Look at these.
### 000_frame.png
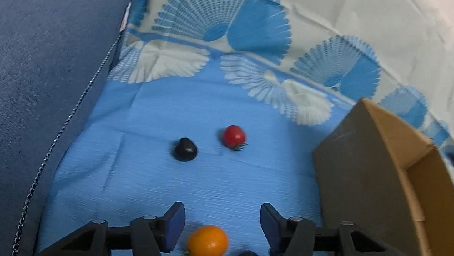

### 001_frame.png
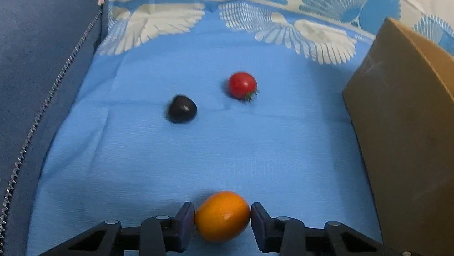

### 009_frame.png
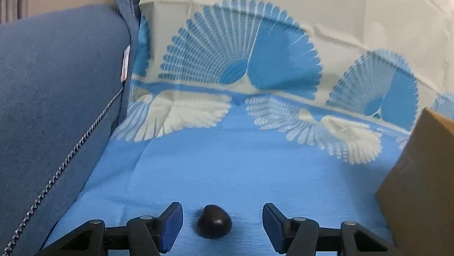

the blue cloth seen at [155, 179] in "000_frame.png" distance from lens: 25.8 centimeters.
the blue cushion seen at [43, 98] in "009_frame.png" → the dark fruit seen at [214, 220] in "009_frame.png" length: 17.4 centimeters.
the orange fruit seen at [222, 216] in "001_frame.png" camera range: 13.5 centimeters.
